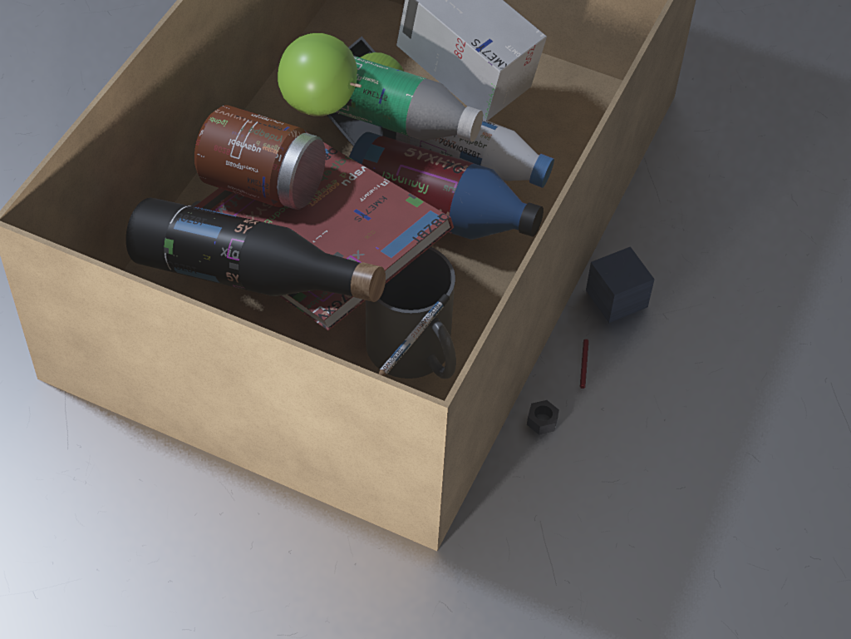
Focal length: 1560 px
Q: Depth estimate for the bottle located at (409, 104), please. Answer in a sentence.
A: The scene depth at the bottle located at (409, 104) is 4.7 feet.
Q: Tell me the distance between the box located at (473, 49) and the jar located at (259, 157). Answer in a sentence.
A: The actual distance between the box located at (473, 49) and the jar located at (259, 157) is close to 0.8 feet.
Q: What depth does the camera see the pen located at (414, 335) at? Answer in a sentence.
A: The camera sees the pen located at (414, 335) at a depth of 4.3 feet.
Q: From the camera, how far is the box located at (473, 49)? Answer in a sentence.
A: Along the camera's viewing axis, the box located at (473, 49) is 4.7 feet out.
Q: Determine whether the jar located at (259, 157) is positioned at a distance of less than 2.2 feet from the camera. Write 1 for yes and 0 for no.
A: 0
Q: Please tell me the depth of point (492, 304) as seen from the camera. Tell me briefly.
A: Along the camera's viewing axis, point (492, 304) is 4.8 feet out.
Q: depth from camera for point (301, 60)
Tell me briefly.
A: The camera is separated from point (301, 60) by 4.5 feet.
